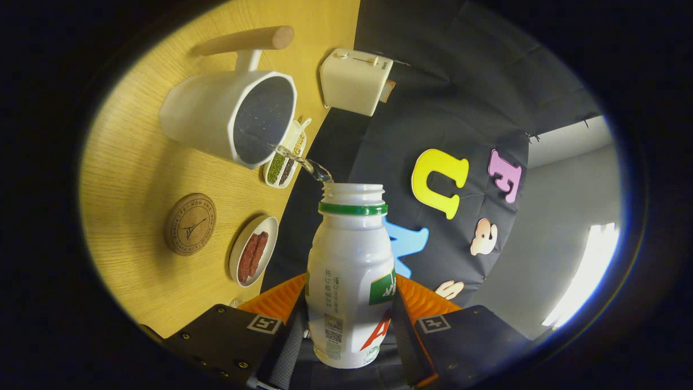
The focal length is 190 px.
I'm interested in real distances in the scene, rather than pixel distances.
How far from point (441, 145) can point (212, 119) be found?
31.66 inches

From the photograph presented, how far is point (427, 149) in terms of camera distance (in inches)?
27.36

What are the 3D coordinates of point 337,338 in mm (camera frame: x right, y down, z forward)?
(-7, 107, 86)

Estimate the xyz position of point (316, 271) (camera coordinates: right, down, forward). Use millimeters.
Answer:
(-17, 48, 94)

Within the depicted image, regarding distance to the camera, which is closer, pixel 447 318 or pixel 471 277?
pixel 447 318

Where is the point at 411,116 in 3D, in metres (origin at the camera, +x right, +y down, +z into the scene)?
(0.272, -0.383, 0.690)

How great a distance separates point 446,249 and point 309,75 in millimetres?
869

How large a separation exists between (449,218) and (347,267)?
2.494 feet

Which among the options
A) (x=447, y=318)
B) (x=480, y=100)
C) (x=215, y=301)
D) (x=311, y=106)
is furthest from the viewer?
(x=480, y=100)

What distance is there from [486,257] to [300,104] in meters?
1.079

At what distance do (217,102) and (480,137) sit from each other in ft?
3.240

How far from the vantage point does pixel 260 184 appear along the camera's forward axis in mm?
345

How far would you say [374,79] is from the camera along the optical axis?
0.347 meters

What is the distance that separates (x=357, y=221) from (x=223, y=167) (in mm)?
217

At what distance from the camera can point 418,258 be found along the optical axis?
70.3cm

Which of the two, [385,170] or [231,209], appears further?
[385,170]

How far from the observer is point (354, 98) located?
44.2 centimetres

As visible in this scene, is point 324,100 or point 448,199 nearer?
point 324,100

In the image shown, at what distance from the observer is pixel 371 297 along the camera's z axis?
0.283 ft

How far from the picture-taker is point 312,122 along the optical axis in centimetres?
50.4

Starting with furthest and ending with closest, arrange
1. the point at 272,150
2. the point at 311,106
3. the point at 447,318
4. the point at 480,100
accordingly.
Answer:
the point at 480,100 → the point at 311,106 → the point at 272,150 → the point at 447,318

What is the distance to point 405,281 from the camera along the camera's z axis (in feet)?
0.375

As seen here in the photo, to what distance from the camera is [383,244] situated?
96 mm
